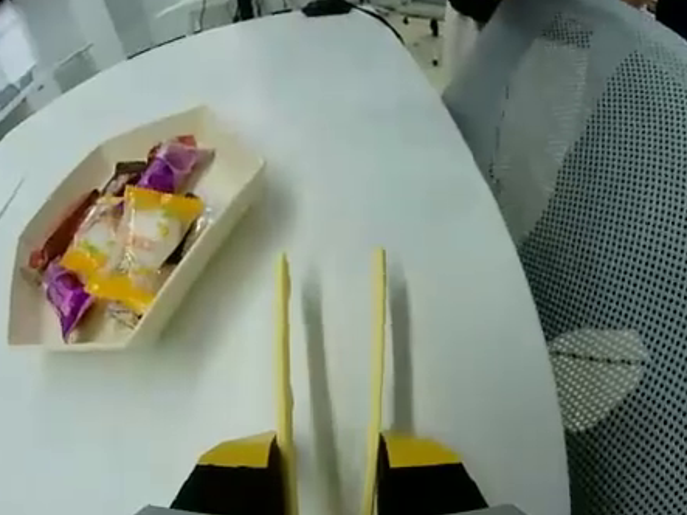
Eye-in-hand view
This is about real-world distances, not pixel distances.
Calculate the distance from point x=100, y=303 to point x=357, y=182.

A straight line from point x=100, y=303 to point x=357, y=182 would be 17.7 cm long.

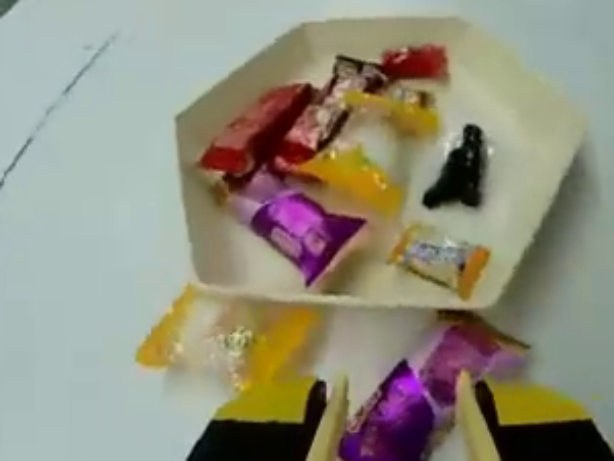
Calculate the distance from point x=484, y=304 to point x=523, y=264.

A straight line from point x=484, y=304 to point x=523, y=264 would be 5.3 cm long.

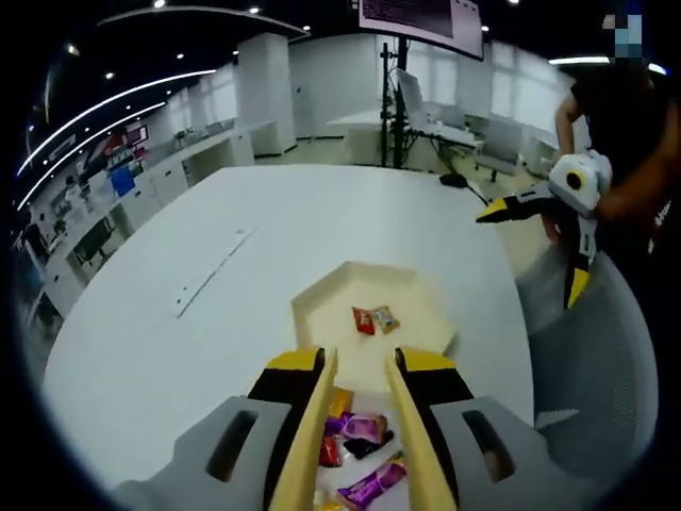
Calculate the distance from point x=345, y=196 to point x=335, y=102.

A straight line from point x=345, y=196 to point x=335, y=102 would be 444.4 cm long.

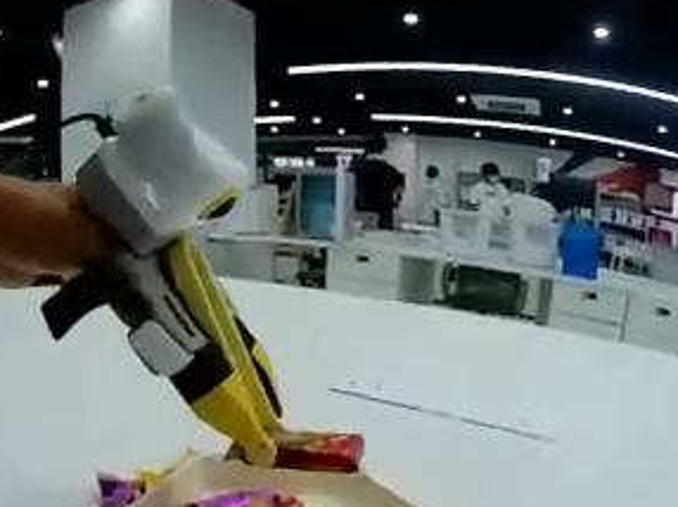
Calculate the distance from point x=536, y=498 to point x=560, y=257.

A straight line from point x=536, y=498 to point x=560, y=257 would be 231.4 cm long.

